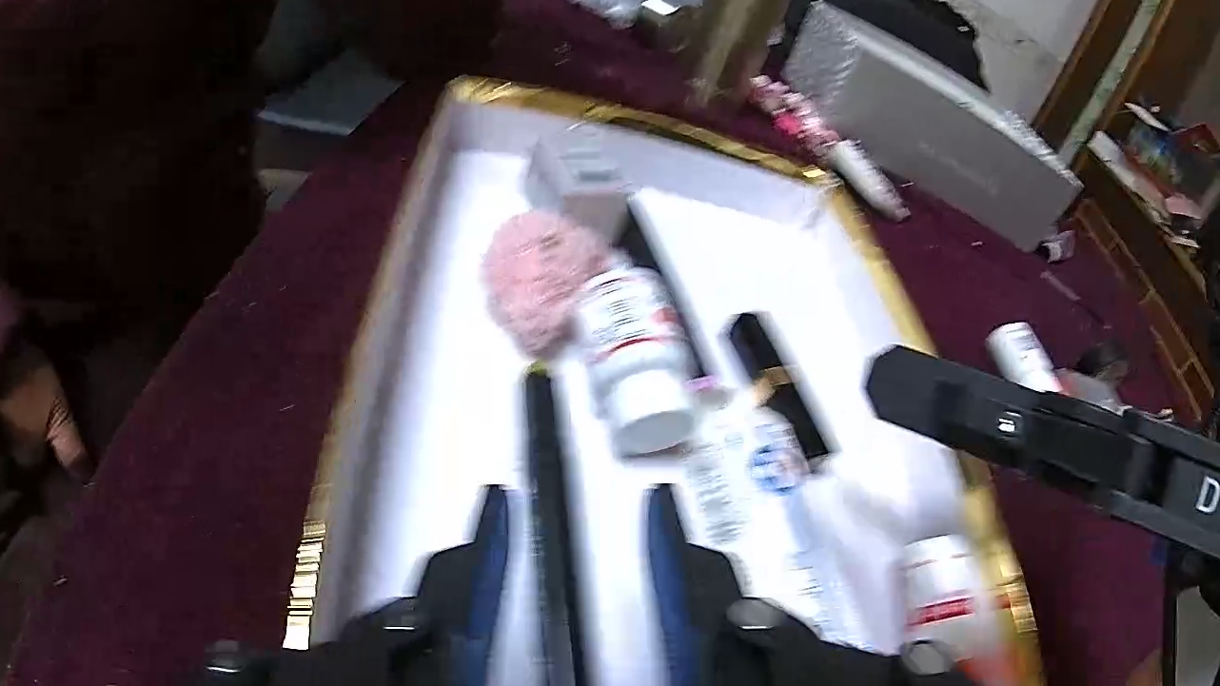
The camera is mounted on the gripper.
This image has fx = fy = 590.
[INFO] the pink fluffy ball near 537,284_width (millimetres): 40
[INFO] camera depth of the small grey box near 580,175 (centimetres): 24.6
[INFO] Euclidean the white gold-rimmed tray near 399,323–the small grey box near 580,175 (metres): 0.102
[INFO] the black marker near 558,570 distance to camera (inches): 5.9
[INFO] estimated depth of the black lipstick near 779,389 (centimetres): 22.2
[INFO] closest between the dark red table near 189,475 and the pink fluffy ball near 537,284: dark red table
